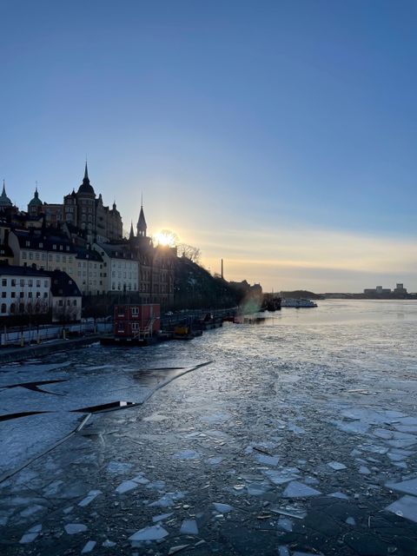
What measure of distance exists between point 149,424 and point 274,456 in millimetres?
5498

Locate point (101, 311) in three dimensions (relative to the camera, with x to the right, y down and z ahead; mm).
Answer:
(-19138, 5966, 75125)

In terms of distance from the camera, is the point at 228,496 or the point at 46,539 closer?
the point at 46,539

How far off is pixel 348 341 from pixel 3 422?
4135 centimetres

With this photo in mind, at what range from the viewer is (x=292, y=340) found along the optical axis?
5134 centimetres

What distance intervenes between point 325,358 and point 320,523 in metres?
27.6

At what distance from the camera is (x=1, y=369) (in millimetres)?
29641

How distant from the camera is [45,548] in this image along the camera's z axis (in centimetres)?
771

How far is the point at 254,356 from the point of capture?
3694 centimetres

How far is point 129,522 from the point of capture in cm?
866

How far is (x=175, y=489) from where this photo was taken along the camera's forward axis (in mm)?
10328

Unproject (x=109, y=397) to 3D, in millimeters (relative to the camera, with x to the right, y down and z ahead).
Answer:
(-4884, 5916, 20859)

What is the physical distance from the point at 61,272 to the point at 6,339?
93.5 feet

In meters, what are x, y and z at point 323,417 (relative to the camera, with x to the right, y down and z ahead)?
(4.58, 5.55, 16.77)

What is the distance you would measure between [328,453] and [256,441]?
2.33m

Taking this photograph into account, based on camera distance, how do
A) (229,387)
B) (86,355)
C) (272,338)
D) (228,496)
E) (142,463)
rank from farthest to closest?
(272,338)
(86,355)
(229,387)
(142,463)
(228,496)

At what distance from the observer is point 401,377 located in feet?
83.8

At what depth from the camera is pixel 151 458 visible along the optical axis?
12.4 m

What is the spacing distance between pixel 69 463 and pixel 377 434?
33.3ft

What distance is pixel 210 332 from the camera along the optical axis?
70.4 m

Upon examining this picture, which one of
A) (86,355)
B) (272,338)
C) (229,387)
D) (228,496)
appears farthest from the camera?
(272,338)

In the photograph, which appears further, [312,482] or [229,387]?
[229,387]

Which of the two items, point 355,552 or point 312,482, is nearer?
point 355,552
